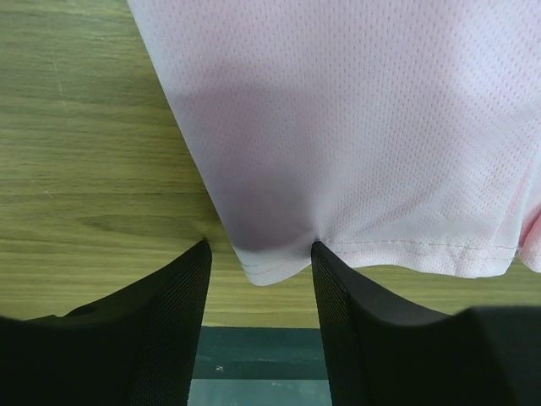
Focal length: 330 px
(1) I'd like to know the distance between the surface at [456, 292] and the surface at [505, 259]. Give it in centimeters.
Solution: 5.6 cm
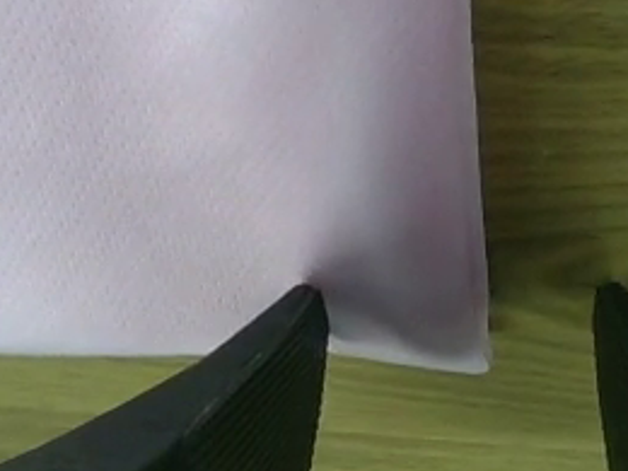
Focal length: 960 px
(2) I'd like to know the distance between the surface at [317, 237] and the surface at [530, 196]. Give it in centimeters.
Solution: 3.4 cm
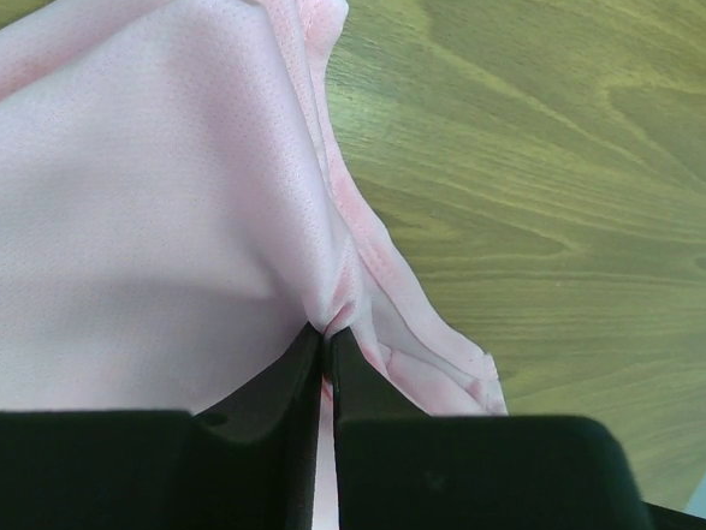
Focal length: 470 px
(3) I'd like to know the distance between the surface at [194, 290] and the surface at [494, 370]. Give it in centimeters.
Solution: 16.0 cm
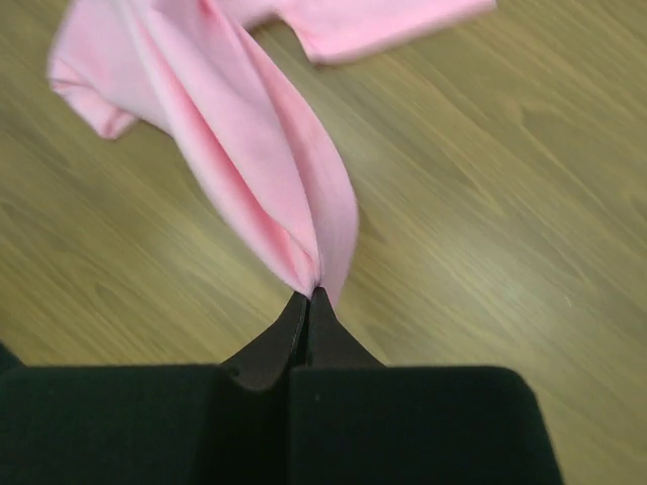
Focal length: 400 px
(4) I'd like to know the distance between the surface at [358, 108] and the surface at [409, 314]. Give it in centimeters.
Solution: 17.6 cm
